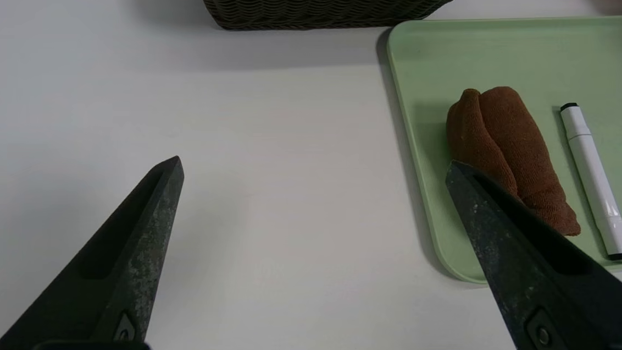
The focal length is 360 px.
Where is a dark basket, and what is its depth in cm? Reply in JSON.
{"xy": [248, 5], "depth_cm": 31.5}
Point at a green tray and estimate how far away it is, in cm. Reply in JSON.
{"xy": [565, 60], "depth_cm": 38.5}
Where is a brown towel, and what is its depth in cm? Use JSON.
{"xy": [494, 137], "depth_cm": 28.0}
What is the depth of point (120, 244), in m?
0.084
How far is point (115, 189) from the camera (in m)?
0.299
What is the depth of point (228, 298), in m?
0.274
